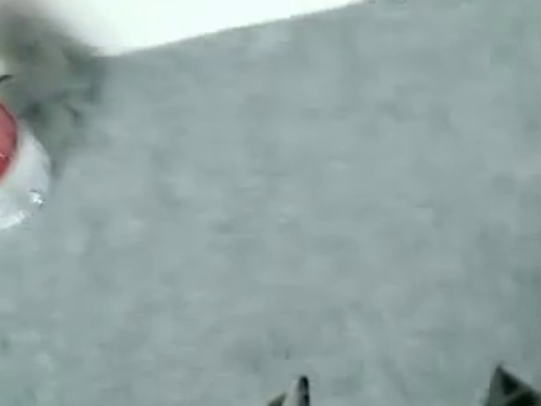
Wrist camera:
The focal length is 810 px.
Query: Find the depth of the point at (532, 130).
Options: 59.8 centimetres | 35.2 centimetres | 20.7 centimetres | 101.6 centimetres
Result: 35.2 centimetres
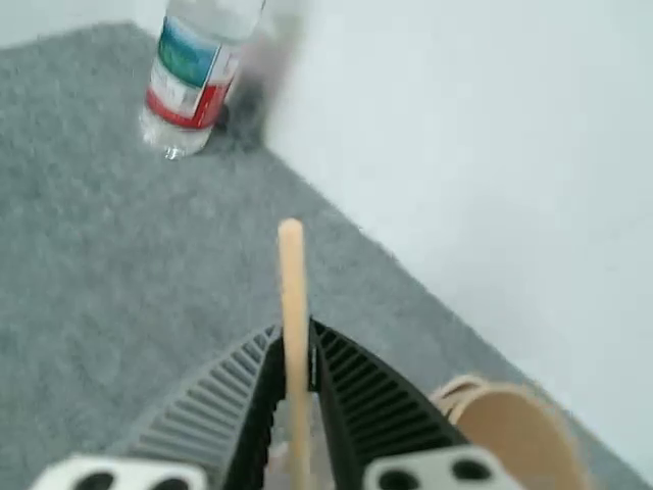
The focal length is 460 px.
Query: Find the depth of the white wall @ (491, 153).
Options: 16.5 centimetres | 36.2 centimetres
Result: 36.2 centimetres
